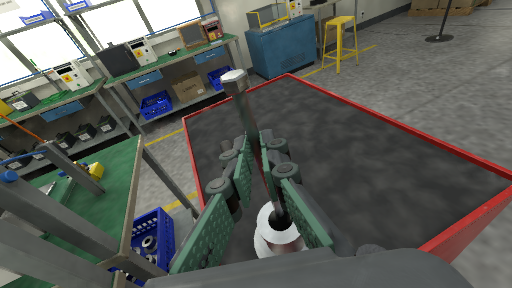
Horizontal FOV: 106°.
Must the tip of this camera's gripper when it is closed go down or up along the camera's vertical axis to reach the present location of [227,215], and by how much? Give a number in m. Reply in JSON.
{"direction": "down", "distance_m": 0.032}

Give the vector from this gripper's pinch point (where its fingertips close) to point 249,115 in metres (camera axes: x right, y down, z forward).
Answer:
(-0.006, -0.031, -0.011)

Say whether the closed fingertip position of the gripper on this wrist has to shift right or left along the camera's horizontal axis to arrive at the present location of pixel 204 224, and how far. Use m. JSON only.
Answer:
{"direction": "left", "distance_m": 0.024}

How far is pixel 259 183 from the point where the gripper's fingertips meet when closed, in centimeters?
24.8

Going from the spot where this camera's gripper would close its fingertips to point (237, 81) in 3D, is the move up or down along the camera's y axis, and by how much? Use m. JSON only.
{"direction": "up", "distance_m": 0.052}

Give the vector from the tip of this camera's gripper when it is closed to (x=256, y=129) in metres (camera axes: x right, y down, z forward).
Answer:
(0.000, -0.021, 0.001)

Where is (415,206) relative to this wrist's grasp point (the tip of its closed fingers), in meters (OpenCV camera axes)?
(0.242, 0.087, 0.125)

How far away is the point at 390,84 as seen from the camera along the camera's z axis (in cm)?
228.7

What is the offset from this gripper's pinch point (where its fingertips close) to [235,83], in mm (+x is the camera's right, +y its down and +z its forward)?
(-15, -50, -34)

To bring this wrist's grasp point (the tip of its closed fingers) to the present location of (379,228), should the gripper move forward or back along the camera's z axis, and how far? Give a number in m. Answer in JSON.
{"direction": "forward", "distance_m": 0.115}

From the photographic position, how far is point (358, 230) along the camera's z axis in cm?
29.0

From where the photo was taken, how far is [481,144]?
1407 millimetres

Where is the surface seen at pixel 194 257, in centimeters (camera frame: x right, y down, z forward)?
(-2.5, 4.6, 7.8)

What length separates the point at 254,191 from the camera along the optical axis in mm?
394

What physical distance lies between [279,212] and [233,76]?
0.188 meters

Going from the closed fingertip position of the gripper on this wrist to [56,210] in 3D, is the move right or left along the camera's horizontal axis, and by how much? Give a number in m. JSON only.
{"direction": "left", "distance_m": 0.434}

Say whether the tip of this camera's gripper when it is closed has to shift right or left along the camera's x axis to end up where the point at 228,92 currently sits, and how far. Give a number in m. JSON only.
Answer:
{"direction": "left", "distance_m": 0.020}

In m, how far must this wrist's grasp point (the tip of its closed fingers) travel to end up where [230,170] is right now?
0.046
